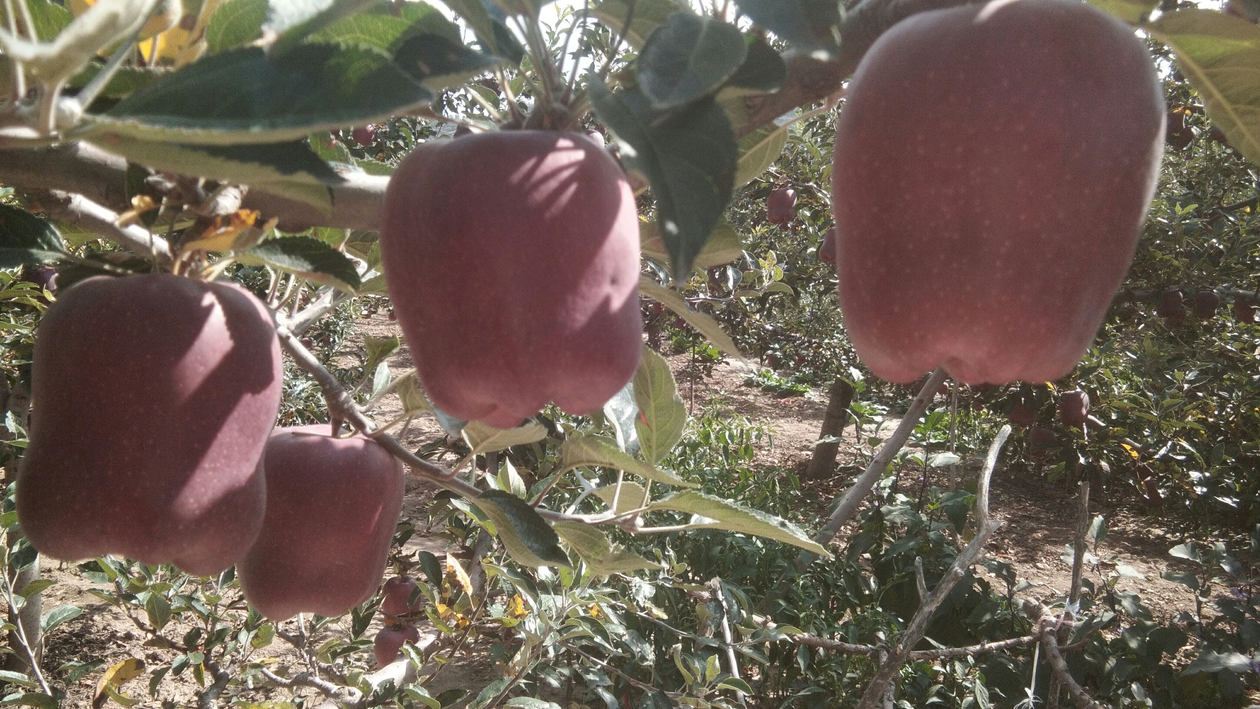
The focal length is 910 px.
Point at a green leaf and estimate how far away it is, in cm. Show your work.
Position in the image: (266, 97)
Edges: (84, 118), (427, 90)
Size in pixels = sqrt((427 - 84)**2 + (118 - 90)**2) = 344 px
Real size ~ 7.6 cm
Distance from the camera = focal length * real size / size in pixels = 910 * 7.6 / 344 = 20.1 cm
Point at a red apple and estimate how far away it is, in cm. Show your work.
Position in the image: (149, 423)
Edges: (121, 554), (182, 279)
Size in pixels = sqrt((182 - 121)**2 + (554 - 279)**2) = 282 px
Real size ~ 9.2 cm
Distance from the camera = focal length * real size / size in pixels = 910 * 9.2 / 282 = 29.7 cm
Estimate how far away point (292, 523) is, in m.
0.402
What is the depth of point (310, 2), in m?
0.215
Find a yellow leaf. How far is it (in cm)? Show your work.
Position in the image: (224, 232)
Edges: (184, 250), (257, 212)
Size in pixels = sqrt((257 - 184)**2 + (250 - 212)**2) = 82 px
Real size ~ 2.5 cm
Distance from the camera = focal length * real size / size in pixels = 910 * 2.5 / 82 = 27.7 cm
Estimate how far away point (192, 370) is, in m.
0.296
